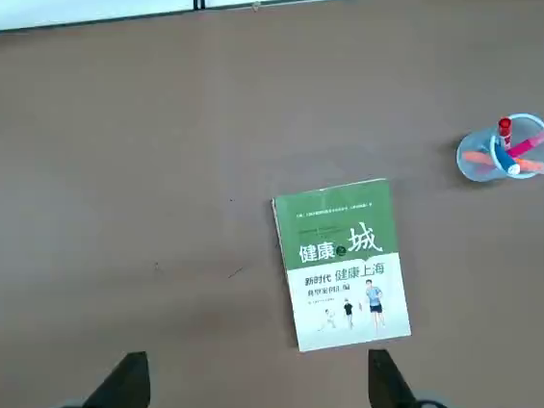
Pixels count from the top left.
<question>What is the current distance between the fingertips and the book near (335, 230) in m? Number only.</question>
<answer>0.416</answer>
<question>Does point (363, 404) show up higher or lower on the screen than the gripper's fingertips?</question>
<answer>lower</answer>
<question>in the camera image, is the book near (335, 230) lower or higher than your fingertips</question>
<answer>higher</answer>
